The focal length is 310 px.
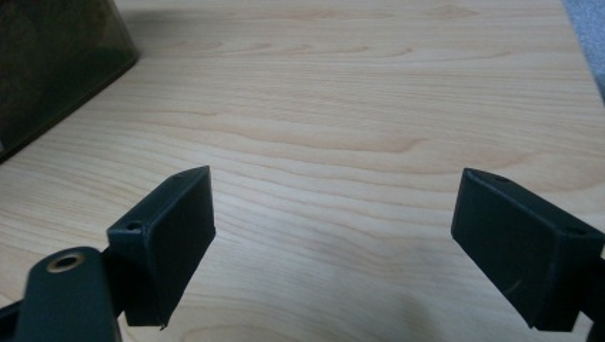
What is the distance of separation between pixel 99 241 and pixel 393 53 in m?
0.226

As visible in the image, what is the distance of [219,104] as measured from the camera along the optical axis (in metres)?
0.223

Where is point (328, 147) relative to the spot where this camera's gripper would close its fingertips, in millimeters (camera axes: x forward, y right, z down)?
(67, 7, -20)

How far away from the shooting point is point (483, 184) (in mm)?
83

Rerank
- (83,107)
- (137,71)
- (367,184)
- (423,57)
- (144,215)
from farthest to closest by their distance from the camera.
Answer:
(137,71)
(83,107)
(423,57)
(367,184)
(144,215)

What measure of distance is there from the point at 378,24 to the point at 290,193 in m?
0.187

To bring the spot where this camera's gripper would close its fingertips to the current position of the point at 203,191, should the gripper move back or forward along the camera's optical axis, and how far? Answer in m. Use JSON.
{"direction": "back", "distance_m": 0.024}

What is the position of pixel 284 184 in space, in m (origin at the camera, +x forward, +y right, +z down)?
(0.166, -0.009, 0.007)

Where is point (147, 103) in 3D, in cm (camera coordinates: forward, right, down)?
(23.8, -11.9, -5.2)

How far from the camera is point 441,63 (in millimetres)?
216

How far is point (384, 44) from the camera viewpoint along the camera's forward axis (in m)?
0.243

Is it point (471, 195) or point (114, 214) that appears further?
point (114, 214)

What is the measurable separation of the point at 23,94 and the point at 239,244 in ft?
0.641

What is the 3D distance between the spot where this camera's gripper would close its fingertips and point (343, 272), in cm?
4.2

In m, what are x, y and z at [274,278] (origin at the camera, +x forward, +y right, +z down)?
(0.134, -0.012, 0.047)

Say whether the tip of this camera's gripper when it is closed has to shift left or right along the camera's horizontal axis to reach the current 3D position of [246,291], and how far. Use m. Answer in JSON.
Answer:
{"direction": "left", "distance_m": 0.033}

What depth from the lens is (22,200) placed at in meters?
0.187

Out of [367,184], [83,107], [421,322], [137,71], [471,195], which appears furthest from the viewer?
[137,71]

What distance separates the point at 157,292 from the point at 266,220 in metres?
0.088

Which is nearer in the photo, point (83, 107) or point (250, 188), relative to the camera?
point (250, 188)

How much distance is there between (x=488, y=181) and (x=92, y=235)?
7.16 inches

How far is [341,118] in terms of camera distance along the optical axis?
19.3 cm

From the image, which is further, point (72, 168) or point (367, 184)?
point (72, 168)

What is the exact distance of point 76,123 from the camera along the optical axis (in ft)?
0.770

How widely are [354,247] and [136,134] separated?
0.169 metres

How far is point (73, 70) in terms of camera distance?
23.7cm

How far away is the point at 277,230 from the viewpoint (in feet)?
0.488
